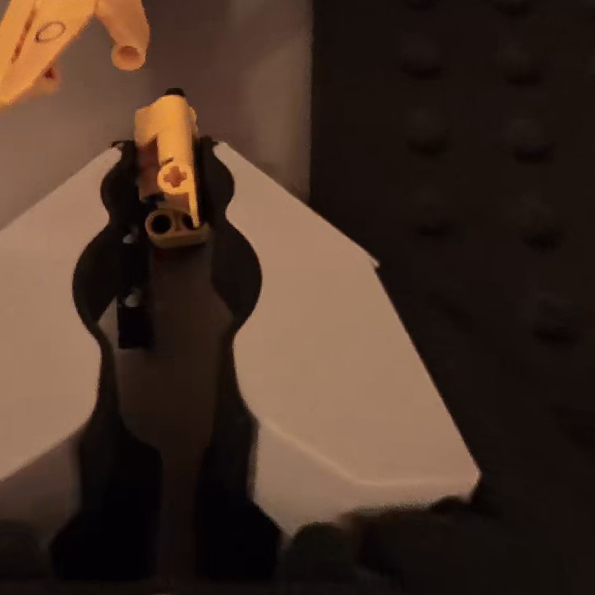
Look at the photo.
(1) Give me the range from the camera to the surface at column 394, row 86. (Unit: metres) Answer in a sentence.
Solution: It's 0.159m away.
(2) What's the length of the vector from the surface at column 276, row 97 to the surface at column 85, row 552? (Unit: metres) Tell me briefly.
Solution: roughly 0.127m
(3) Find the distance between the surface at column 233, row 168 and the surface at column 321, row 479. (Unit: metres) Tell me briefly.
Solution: approx 0.066m
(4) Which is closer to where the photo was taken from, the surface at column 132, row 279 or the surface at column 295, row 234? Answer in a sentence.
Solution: The surface at column 295, row 234 is closest.
